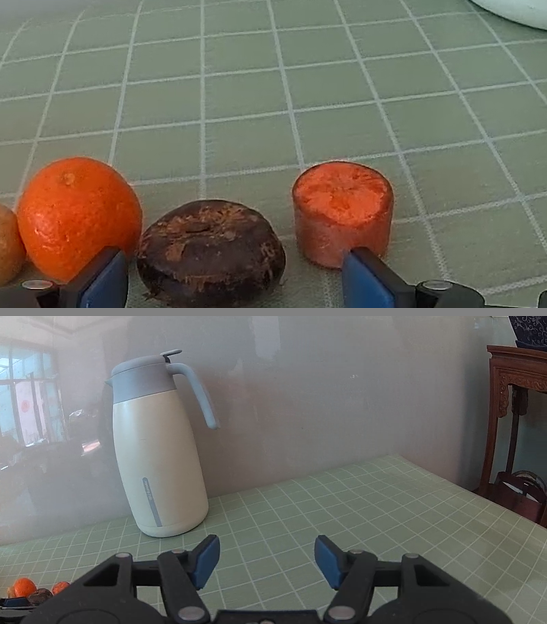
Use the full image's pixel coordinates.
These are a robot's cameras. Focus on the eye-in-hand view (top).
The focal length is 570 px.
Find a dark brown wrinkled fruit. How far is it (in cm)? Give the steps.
Location: (211, 255)
Opposite edges: (147, 291), (270, 226)
Size in pixels = √((270 - 147)² + (291 - 226)²) = 139 px
Physical size ≈ 3.7 cm
Depth = focal length · physical size / size in pixels = 570 · 3.7 / 139 = 15.2 cm
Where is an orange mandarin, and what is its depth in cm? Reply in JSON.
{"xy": [79, 217], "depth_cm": 15.6}
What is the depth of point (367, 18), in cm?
28.8
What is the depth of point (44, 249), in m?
0.154
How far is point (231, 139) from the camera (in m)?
0.222
